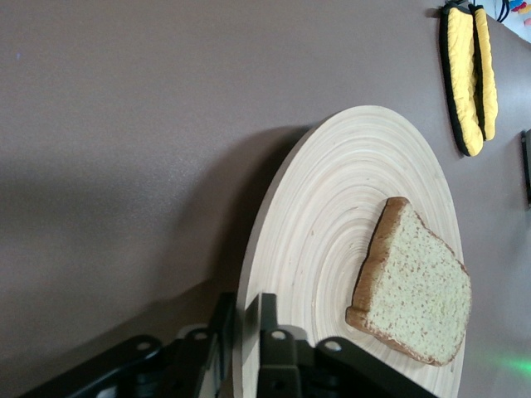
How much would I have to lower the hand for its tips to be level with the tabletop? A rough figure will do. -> 27 millimeters.
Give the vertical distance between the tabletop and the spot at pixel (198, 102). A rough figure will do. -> 0 millimeters.
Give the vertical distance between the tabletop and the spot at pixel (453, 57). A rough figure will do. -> 16 millimeters.
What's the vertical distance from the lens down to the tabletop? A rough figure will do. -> 159 millimeters.
